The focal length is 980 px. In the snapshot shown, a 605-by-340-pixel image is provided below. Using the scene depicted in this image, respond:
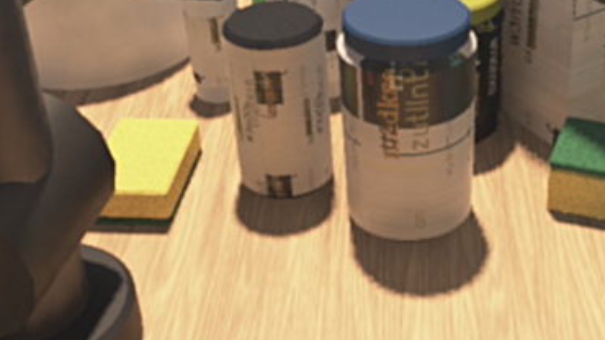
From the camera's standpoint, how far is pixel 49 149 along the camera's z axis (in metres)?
0.50

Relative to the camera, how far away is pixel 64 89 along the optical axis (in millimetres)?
824

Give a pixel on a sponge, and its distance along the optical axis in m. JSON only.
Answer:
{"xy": [151, 170], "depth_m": 0.664}

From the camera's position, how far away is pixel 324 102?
0.65 metres

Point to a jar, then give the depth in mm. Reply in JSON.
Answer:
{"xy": [407, 111], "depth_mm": 564}

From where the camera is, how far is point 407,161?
0.58m

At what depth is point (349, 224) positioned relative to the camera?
25.45 inches

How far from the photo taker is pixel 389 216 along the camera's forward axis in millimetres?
611

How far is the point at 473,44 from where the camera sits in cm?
57.3

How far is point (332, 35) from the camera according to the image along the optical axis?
75.3 cm
